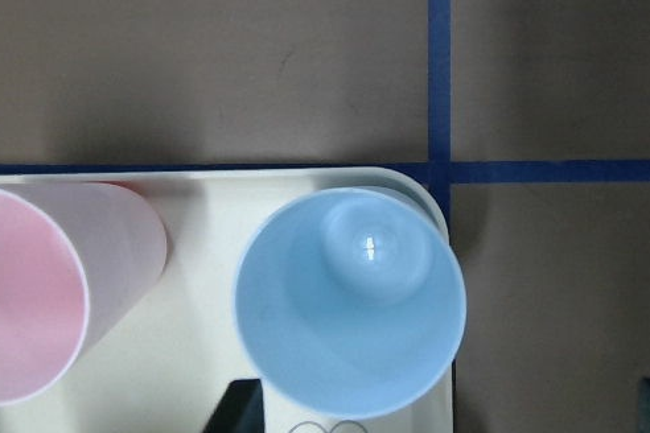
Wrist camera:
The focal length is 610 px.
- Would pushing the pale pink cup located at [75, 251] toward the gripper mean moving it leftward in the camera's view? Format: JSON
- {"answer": "no"}
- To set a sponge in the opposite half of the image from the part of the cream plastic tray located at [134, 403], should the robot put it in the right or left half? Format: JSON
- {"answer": "right"}
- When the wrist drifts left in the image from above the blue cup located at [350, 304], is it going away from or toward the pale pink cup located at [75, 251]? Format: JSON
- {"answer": "toward"}
